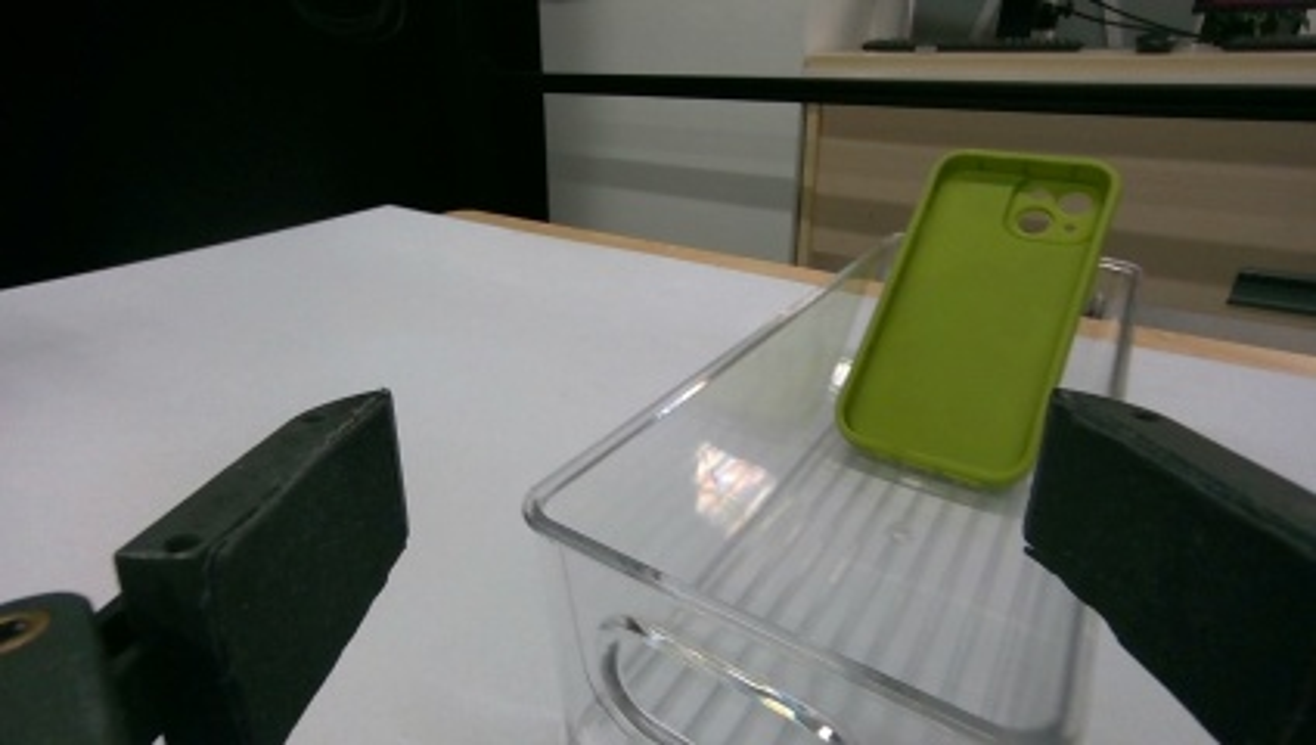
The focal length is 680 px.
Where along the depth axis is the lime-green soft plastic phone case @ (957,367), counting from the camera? 27.2cm
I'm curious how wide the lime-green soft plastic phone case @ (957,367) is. 7.4cm
